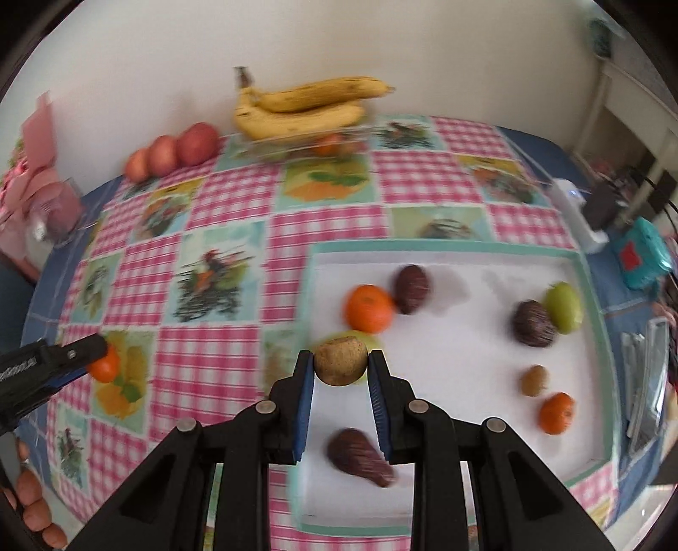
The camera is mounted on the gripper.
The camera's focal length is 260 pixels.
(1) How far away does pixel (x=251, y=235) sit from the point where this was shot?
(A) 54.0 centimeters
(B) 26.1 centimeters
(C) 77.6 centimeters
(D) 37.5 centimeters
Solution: B
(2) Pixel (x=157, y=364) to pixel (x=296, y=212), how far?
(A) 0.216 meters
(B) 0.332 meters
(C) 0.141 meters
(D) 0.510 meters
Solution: A
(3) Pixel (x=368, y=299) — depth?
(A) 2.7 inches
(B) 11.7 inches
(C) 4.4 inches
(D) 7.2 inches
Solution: D
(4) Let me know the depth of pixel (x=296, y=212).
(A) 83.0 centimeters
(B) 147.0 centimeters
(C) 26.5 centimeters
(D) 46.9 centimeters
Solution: C
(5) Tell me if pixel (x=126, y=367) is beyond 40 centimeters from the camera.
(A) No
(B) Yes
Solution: A
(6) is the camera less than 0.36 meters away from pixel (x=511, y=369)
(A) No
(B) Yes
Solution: B
